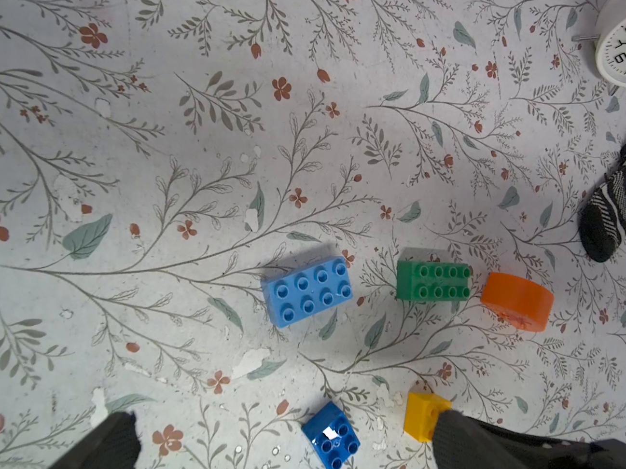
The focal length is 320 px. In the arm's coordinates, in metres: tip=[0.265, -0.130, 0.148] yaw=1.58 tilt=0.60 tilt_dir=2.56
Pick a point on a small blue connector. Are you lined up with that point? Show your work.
Small blue connector: at (314, 289)
Where the gripper would land if lowered vertically: (221, 325)
Error right in the picture ≈ 0.063 m
Error up in the picture ≈ 0.023 m
Picture right, in the arm's axes = (cos(yaw), sin(yaw)) = (cos(1.58), sin(1.58)) = (-0.009, 1.000)
Picture up, in the arm's axes = (-sin(yaw), cos(yaw)) = (-1.000, -0.009)
Move = error right × picture right + error up × picture up = 0.063 × (-0.009, 1.000) + 0.023 × (-1.000, -0.009) = (-0.024, 0.063) m
Target = tip + move = (0.265, -0.130) + (-0.024, 0.063) = (0.241, -0.067) m
Length of the move = √((-0.024)² + 0.063²) = 0.067 m
Lined up (within 0.02 m)? 0.067 ≥ 0.02, so no
